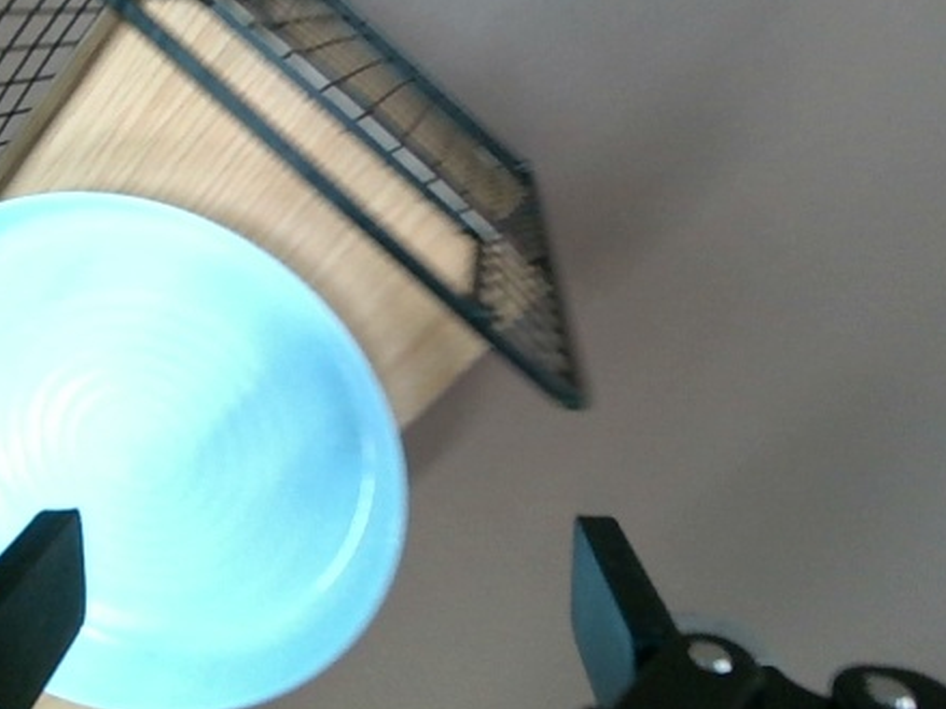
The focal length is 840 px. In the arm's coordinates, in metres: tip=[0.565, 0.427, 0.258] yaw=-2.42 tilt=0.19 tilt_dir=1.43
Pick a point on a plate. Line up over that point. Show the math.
Plate: at (100, 354)
Going straight down, the gripper lands at: (397, 353)
Error right in the image: about -0.091 m
Error up in the image: about 0.001 m
Image right, in the arm's axes = (cos(yaw), sin(yaw)) = (cos(-2.42), sin(-2.42)) = (-0.751, -0.661)
Image up, in the arm's axes = (-sin(yaw), cos(yaw)) = (0.661, -0.751)
Move = error right * image right + error up * image up = -0.091 * (-0.751, -0.661) + 0.001 * (0.661, -0.751) = (0.069, 0.059) m
Target = tip + move = (0.565, 0.427) + (0.069, 0.059) = (0.634, 0.486) m
Length of the move = sqrt(0.069^2 + 0.059^2) = 0.091 m
Already lined up (within 0.02 m)? 0.091 >= 0.02, so no
